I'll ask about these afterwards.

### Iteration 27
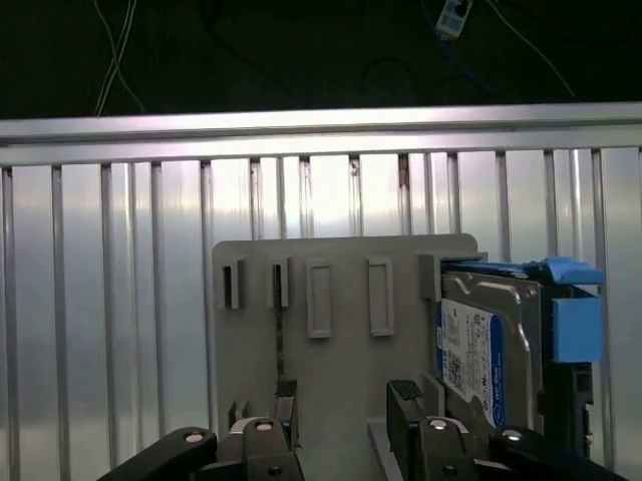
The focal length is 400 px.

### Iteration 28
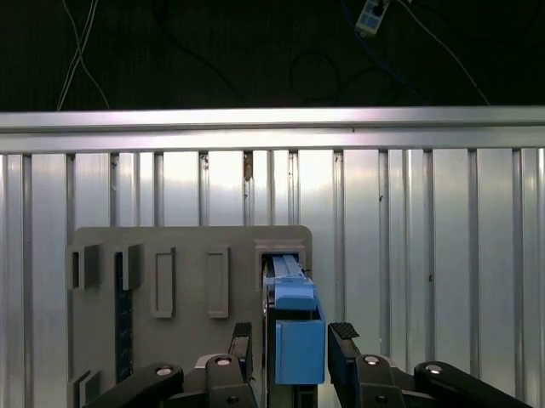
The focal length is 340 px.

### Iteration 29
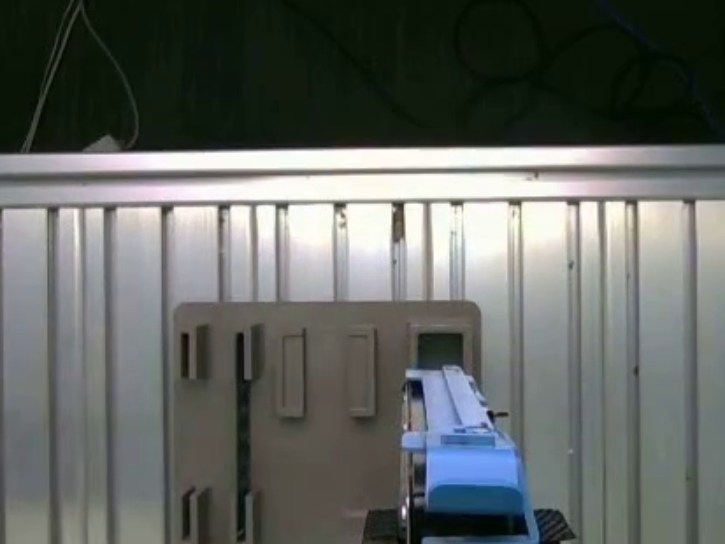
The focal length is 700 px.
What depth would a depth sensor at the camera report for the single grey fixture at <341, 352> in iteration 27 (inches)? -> 12.2
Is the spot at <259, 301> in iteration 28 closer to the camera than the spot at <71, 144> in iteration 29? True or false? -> True.
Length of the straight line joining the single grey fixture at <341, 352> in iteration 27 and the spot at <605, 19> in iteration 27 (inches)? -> 55.5
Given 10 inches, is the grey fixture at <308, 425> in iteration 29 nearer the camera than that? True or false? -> False.
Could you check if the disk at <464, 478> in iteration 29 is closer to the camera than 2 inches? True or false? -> False.
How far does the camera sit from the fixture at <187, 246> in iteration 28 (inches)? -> 11.4
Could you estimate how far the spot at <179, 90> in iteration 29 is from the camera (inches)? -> 53.0
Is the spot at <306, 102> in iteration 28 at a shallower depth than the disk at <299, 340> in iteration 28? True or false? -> False.
